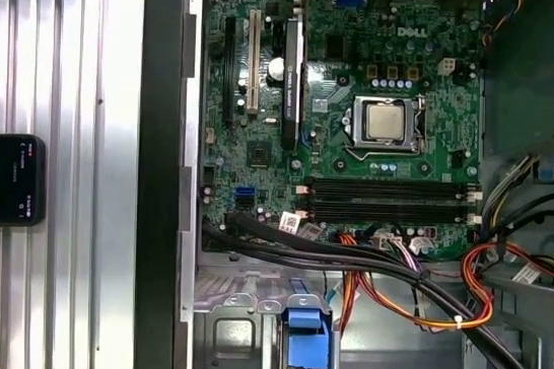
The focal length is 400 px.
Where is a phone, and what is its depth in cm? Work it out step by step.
Location: (2, 190)
Edge pixels: (2, 134), (2, 226)
Size in pixels = 226 - 134 = 92 px
Actual size ≈ 8.0 cm
Depth = focal length * actual size / size in pixels = 400 * 8.0 / 92 = 34.8 cm
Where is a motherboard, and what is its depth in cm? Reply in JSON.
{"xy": [342, 84], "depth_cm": 35.4}
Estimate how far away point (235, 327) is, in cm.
36.1
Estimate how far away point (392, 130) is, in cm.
35.1
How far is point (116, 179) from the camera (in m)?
0.365
